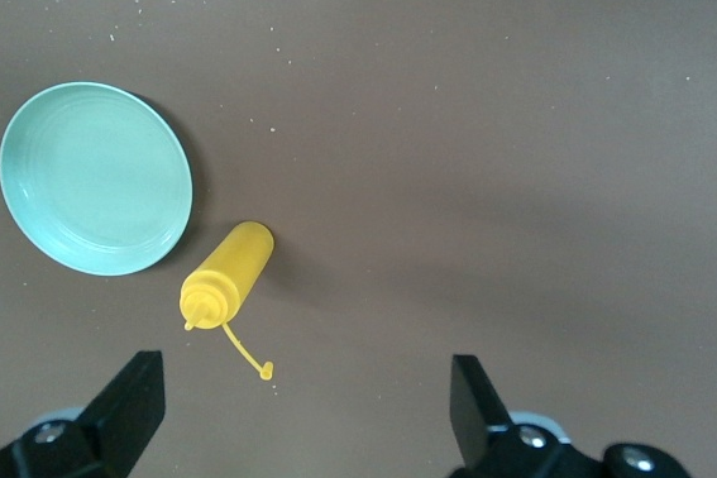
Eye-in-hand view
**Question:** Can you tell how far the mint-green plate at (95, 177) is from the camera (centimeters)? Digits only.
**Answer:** 50.4

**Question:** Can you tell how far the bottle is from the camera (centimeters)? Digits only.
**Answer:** 37.2

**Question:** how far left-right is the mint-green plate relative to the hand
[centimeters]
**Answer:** 24.4 left

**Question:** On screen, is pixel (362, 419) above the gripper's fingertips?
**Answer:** no

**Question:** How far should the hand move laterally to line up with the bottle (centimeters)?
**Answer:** 8.4 left

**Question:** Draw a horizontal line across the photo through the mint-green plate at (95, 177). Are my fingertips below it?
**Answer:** yes

